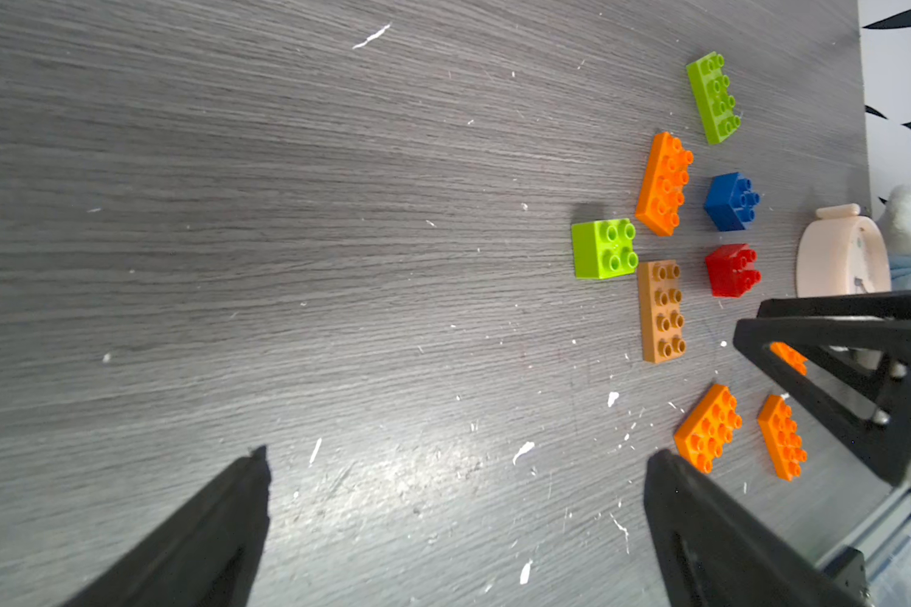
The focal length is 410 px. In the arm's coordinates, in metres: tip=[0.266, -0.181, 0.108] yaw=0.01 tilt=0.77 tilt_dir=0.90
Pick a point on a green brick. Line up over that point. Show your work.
Green brick: at (705, 72)
Spot straight below the gripper: (335, 397)
Error right in the image ≈ 0.282 m
Error up in the image ≈ 0.203 m
Image right, in the arm's axes = (cos(yaw), sin(yaw)) = (cos(0.01), sin(0.01)) = (1.000, 0.010)
Image up, in the arm's axes = (-sin(yaw), cos(yaw)) = (-0.010, 1.000)
Move = error right × image right + error up × image up = 0.282 × (1.000, 0.010) + 0.203 × (-0.010, 1.000) = (0.280, 0.206) m
Goal = tip + move = (0.266, -0.181) + (0.280, 0.206) = (0.546, 0.025) m
Distance to move = √(0.280² + 0.206²) = 0.348 m
Lined up before moving (within 0.02 m)? 0.348 ≥ 0.02, so no
